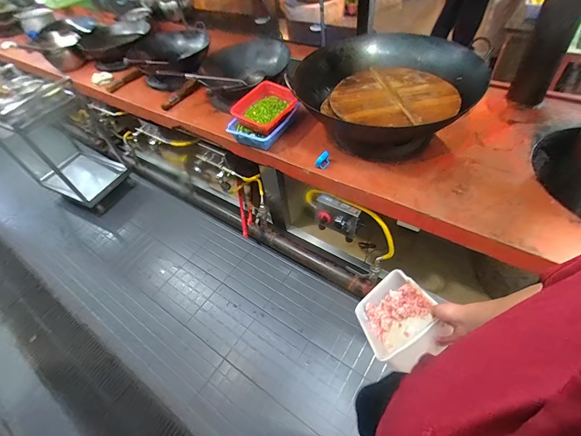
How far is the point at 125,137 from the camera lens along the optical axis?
222.2 cm

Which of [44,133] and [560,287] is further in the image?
[44,133]

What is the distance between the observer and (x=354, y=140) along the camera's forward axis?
1.112m

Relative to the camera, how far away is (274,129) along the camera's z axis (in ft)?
4.282

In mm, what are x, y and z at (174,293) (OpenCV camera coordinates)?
(-673, 438, 1772)

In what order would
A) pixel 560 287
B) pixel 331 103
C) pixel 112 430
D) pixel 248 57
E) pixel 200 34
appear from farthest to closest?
pixel 200 34, pixel 248 57, pixel 112 430, pixel 331 103, pixel 560 287

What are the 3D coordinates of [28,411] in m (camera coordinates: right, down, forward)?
(-1.297, 0.959, 1.519)

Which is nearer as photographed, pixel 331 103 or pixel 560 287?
pixel 560 287

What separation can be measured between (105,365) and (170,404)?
42.9cm

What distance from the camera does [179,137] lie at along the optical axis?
175.7 cm

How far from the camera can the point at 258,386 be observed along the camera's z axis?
4.643ft

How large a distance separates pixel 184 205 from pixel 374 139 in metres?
1.601

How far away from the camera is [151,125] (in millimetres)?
1817

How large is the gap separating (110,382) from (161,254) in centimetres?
75.6

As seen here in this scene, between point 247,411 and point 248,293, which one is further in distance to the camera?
point 248,293

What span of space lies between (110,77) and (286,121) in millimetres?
1346

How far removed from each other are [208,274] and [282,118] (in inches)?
40.05

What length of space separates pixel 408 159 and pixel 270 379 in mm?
1148

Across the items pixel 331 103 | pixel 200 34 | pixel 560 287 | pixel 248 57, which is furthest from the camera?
pixel 200 34

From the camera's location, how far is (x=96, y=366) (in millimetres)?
1532

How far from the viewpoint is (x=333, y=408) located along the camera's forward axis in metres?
1.334

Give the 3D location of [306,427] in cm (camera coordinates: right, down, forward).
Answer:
(6.6, 89.0, 130.2)

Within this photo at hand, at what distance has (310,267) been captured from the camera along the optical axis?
1.678 m
